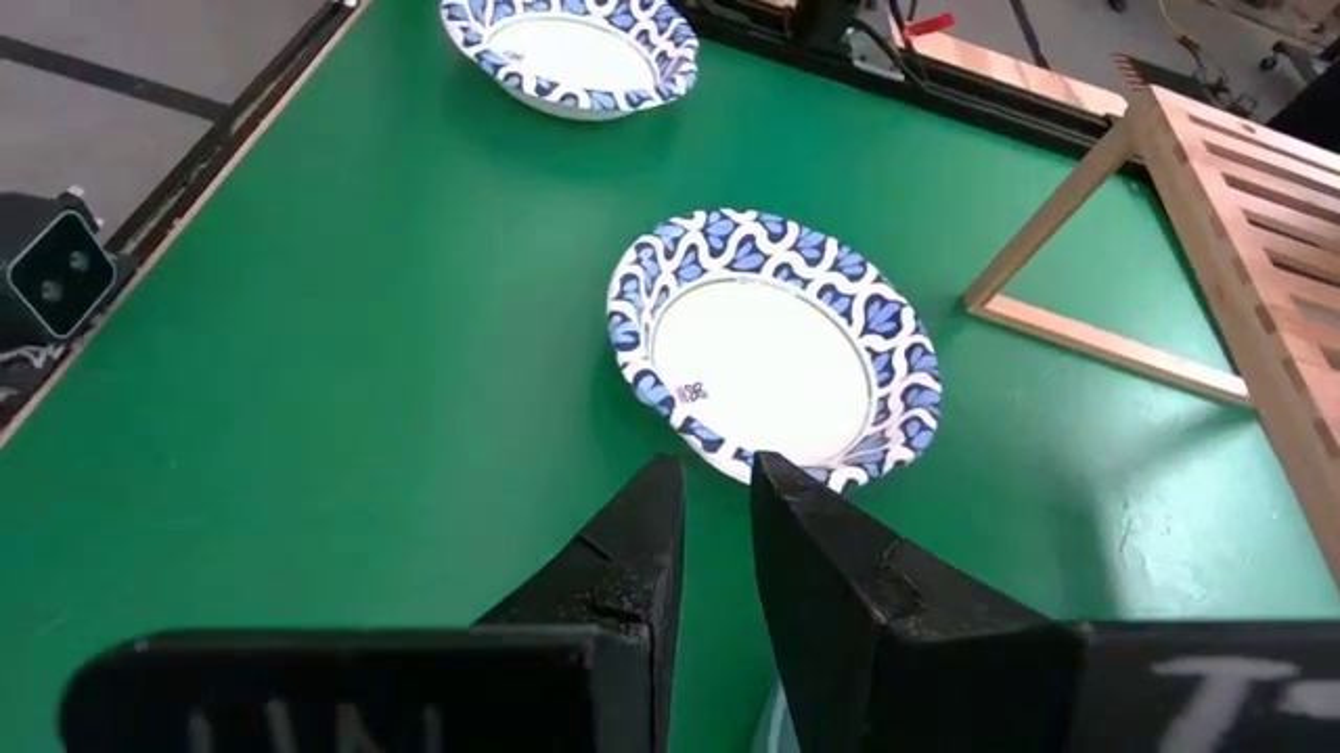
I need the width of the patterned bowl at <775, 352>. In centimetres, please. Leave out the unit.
17.7
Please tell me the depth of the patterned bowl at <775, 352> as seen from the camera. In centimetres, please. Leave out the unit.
39.7
